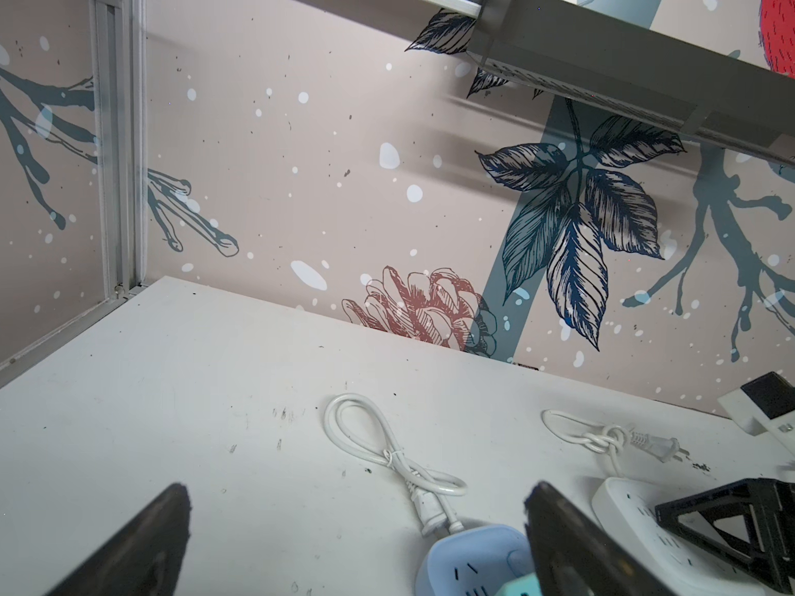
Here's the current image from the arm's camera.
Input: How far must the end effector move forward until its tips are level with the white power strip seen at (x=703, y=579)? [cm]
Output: approx. 8.5 cm
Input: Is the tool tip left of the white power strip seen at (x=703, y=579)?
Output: yep
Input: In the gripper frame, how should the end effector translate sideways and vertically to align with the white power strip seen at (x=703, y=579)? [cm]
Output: right 27.2 cm and down 21.4 cm
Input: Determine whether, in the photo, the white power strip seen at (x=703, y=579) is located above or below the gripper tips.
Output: below
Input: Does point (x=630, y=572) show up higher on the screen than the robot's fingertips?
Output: nope
